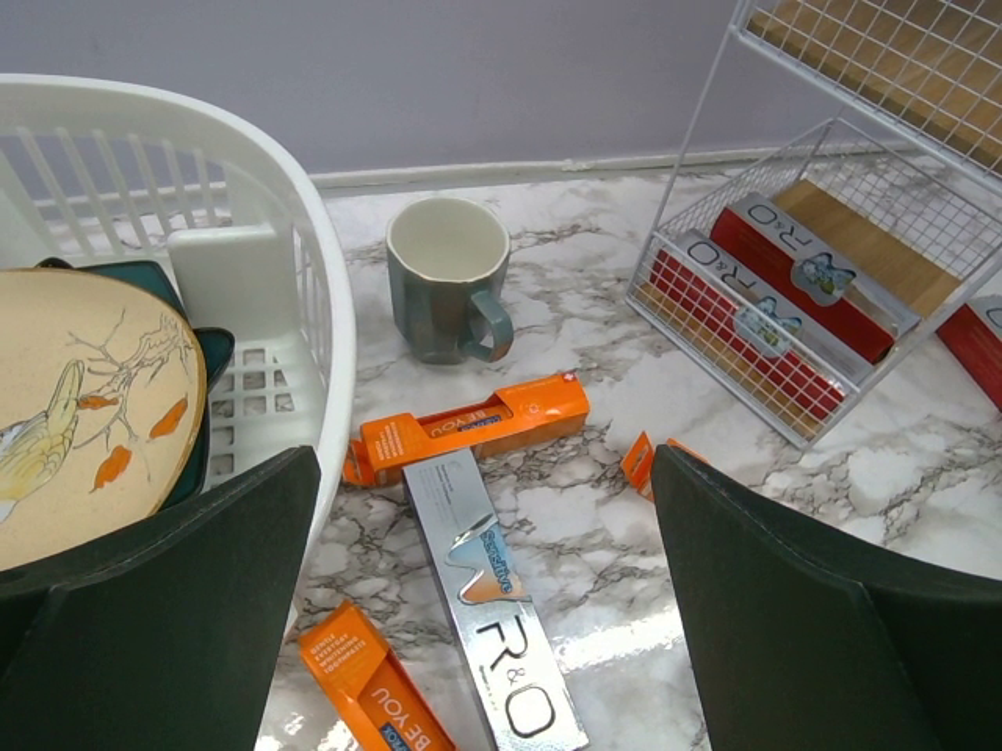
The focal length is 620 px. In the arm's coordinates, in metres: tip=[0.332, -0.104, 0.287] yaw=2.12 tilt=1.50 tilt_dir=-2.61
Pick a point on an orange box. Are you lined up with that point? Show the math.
Orange box: at (349, 657)
Spot straight below the gripper: (442, 676)
Offset right in the image ≈ -0.051 m
Offset up in the image ≈ 0.002 m
Image right, in the arm's axes = (cos(yaw), sin(yaw)) = (cos(2.12), sin(2.12)) = (-0.522, 0.853)
Image up, in the arm's axes = (-sin(yaw), cos(yaw)) = (-0.853, -0.522)
Move = offset right · image right + offset up · image up = -0.051 · (-0.522, 0.853) + 0.002 · (-0.853, -0.522) = (0.025, -0.045) m
New position = tip + move = (0.332, -0.104) + (0.025, -0.045) = (0.357, -0.149) m
Distance to move = √(0.025² + (-0.045)²) = 0.051 m
Lined up (within 0.02 m)? 0.051 ≥ 0.02, so no
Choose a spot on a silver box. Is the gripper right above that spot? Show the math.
Silver box: at (526, 704)
Spot straight below the gripper: (442, 676)
Offset right in the image ≈ 0.045 m
Offset up in the image ≈ -0.020 m
Image right, in the arm's axes = (cos(yaw), sin(yaw)) = (cos(2.12), sin(2.12)) = (-0.522, 0.853)
Image up, in the arm's axes = (-sin(yaw), cos(yaw)) = (-0.853, -0.522)
Move = offset right · image right + offset up · image up = 0.045 · (-0.522, 0.853) + (-0.020) · (-0.853, -0.522) = (-0.006, 0.049) m
New position = tip + move = (0.332, -0.104) + (-0.006, 0.049) = (0.326, -0.055) m
Distance to move = √((-0.006)² + 0.049²) = 0.049 m
Lined up (within 0.02 m)? 0.049 ≥ 0.02, so no
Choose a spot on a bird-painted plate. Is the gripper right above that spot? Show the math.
Bird-painted plate: at (102, 366)
Spot straight below the gripper: (442, 676)
Offset right in the image ≈ -0.217 m
Offset up in the image ≈ 0.154 m
Image right, in the arm's axes = (cos(yaw), sin(yaw)) = (cos(2.12), sin(2.12)) = (-0.522, 0.853)
Image up, in the arm's axes = (-sin(yaw), cos(yaw)) = (-0.853, -0.522)
Move = offset right · image right + offset up · image up = -0.217 · (-0.522, 0.853) + 0.154 · (-0.853, -0.522) = (-0.018, -0.265) m
New position = tip + move = (0.332, -0.104) + (-0.018, -0.265) = (0.314, -0.369) m
Distance to move = √((-0.018)² + (-0.265)²) = 0.266 m
Lined up (within 0.02 m)? 0.266 ≥ 0.02, so no
